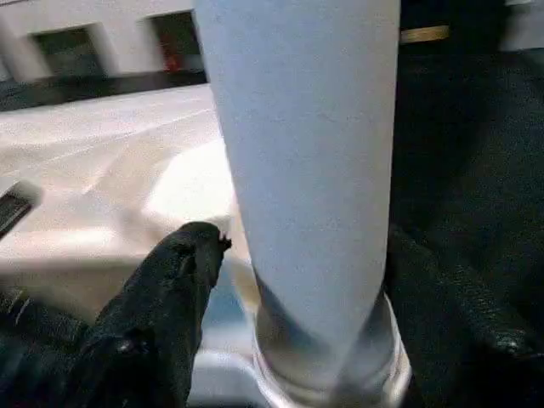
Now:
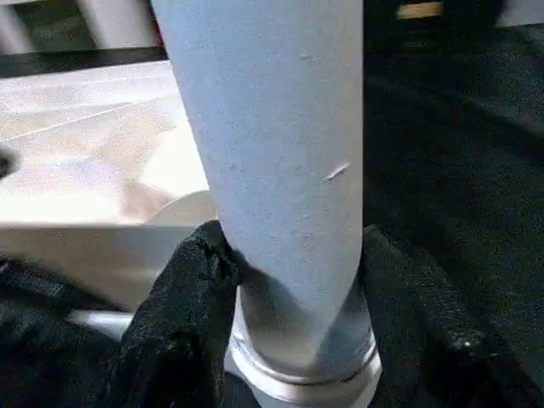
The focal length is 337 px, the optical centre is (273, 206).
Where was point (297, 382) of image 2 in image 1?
out of view
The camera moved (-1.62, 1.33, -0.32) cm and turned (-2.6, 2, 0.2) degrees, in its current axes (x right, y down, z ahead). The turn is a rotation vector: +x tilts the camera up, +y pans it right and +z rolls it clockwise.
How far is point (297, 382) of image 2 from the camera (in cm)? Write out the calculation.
Same point in image 1: out of view, so can't triangulate
Estimated depth ≈ 9.0 cm
